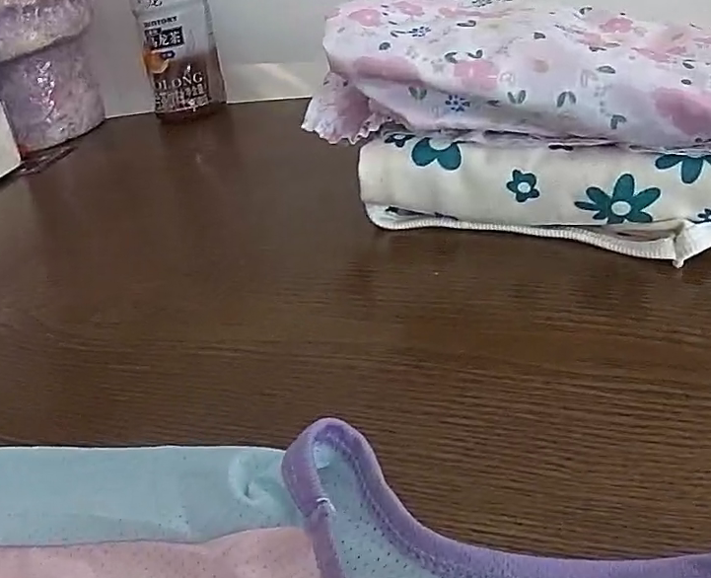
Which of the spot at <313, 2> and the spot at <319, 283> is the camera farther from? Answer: The spot at <313, 2>.
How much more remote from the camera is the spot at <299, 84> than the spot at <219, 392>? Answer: 37.0 centimetres.
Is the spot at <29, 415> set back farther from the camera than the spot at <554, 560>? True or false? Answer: True.
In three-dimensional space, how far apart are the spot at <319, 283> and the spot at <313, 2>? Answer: 36.6 centimetres.
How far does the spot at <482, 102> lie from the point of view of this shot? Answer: 29.6 centimetres.
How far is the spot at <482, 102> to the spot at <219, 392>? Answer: 15.7 centimetres.
